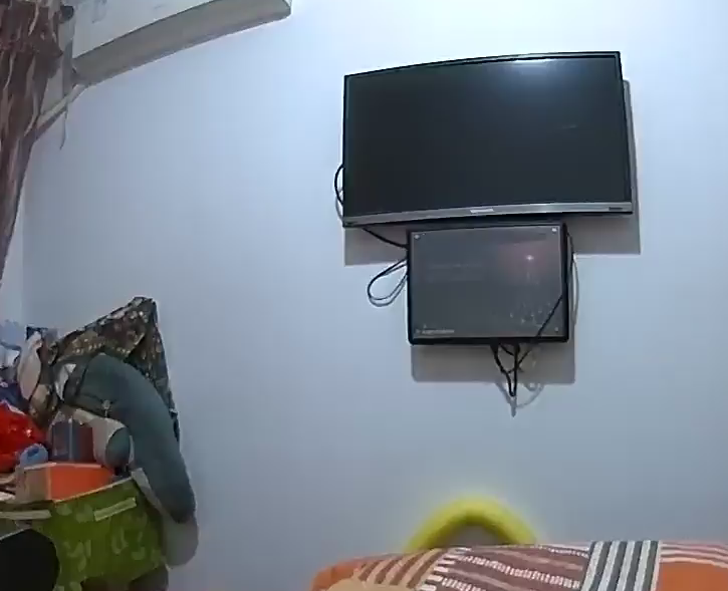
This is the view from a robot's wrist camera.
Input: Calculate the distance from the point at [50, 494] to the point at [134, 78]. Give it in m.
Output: about 1.425 metres
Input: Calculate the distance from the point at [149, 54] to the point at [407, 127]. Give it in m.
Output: about 1.103 metres
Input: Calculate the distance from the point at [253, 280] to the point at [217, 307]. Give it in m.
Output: about 0.144 metres
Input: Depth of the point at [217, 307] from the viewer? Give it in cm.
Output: about 184.1 centimetres
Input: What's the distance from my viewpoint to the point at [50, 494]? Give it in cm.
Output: about 144.4 centimetres
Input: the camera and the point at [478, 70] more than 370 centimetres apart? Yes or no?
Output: no
